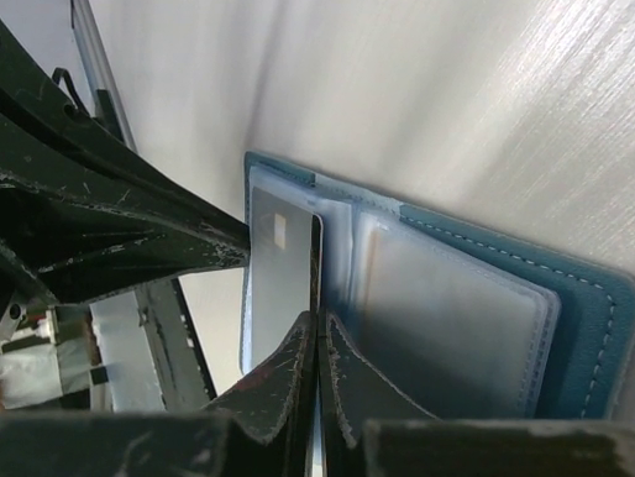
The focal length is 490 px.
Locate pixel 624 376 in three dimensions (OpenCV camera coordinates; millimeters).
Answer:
(51, 23, 77)

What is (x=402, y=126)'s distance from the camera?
0.121 meters

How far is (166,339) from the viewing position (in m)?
0.377

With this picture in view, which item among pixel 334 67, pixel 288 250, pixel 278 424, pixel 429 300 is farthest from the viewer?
pixel 288 250

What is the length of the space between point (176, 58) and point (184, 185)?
72 mm

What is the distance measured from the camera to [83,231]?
181mm

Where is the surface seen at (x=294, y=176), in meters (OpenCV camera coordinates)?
(-0.008, -0.021, 0.167)

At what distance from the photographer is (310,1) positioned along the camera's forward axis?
0.150 m

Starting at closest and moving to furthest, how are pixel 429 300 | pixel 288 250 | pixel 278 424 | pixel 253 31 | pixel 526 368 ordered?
pixel 278 424 < pixel 526 368 < pixel 429 300 < pixel 288 250 < pixel 253 31

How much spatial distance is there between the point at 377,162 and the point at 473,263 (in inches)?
1.71

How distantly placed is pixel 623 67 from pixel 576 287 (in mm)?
36

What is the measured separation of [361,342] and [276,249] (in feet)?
0.169

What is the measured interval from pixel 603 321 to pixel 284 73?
0.130 metres

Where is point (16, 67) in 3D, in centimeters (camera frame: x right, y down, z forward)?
(-9.5, -5.4, 15.6)

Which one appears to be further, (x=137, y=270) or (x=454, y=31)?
(x=137, y=270)

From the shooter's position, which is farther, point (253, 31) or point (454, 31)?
point (253, 31)

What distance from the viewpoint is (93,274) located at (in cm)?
19.5

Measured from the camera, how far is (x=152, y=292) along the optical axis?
0.399 m

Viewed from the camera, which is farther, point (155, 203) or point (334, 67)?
point (155, 203)

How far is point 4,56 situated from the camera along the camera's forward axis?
6.01 inches

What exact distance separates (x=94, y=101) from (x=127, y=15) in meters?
0.161

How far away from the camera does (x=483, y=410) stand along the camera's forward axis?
0.101 meters

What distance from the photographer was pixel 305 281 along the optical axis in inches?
6.09
